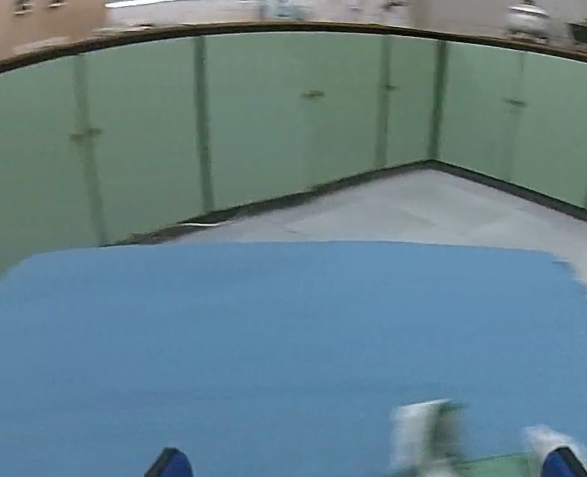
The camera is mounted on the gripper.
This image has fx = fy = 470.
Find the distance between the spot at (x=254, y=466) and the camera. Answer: approx. 21.8 cm
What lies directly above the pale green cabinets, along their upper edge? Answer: A countertop with a dark edge lies directly above the pale green cabinets.
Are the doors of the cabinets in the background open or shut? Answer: The cabinet doors are shut.
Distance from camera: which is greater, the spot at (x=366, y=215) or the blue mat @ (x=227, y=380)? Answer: the spot at (x=366, y=215)
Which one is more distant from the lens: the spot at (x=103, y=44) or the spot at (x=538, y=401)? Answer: the spot at (x=103, y=44)
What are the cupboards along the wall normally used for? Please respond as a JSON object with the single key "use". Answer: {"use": "storing household items"}
